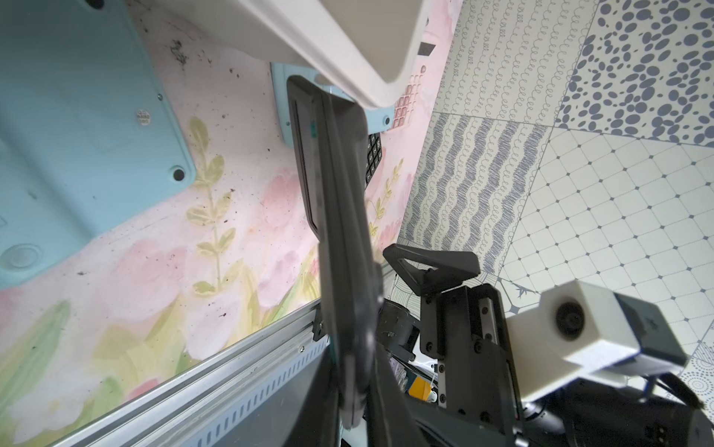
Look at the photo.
the surface at column 127, row 247 vs the surface at column 641, row 356 nearer ... the surface at column 641, row 356
the surface at column 183, row 164 range from camera ... 186 millimetres
d(the surface at column 127, row 247, the surface at column 390, row 392) ... 208 millimetres
closest between the surface at column 390, row 392 and the surface at column 296, row 320 ... the surface at column 390, row 392
the surface at column 115, row 341 vs the surface at column 382, row 339 closest ... the surface at column 115, row 341
est. distance the surface at column 296, row 320 to the surface at column 183, row 164 ... 284 millimetres
